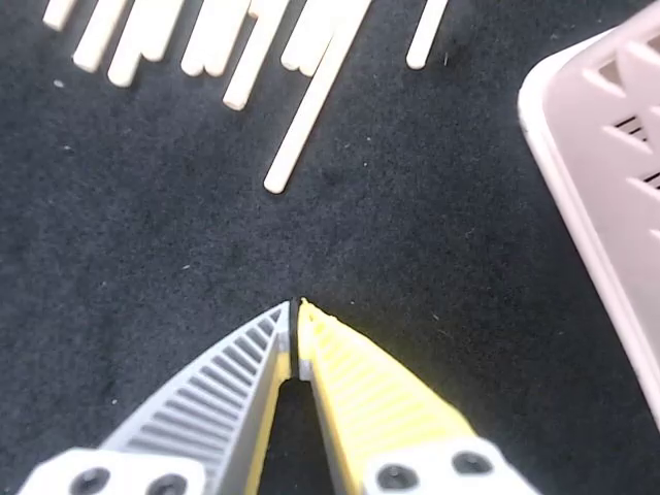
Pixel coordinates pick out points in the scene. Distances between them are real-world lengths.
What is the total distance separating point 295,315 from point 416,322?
41mm

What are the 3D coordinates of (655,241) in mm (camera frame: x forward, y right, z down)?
(139, 100, 0)

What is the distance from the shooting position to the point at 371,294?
0.15 meters

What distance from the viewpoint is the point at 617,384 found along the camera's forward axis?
0.542ft

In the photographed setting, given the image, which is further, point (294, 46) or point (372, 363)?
point (294, 46)

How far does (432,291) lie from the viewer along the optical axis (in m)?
0.16

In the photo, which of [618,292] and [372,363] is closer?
[372,363]

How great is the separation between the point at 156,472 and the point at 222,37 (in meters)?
0.13

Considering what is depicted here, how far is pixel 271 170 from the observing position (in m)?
0.15

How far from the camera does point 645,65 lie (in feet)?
0.39

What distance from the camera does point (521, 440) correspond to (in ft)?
0.52

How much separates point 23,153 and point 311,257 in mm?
95

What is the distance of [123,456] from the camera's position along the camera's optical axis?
0.235ft

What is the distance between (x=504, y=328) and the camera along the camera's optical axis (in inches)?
6.31

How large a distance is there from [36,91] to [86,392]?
95 mm

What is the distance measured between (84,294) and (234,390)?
0.08m

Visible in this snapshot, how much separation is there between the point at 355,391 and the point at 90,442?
0.10 metres

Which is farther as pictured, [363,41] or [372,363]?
[363,41]

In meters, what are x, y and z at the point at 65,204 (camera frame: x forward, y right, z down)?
(0.146, -0.079, -0.012)

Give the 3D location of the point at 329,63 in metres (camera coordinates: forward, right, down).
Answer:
(0.159, 0.004, -0.061)

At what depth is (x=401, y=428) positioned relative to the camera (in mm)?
85
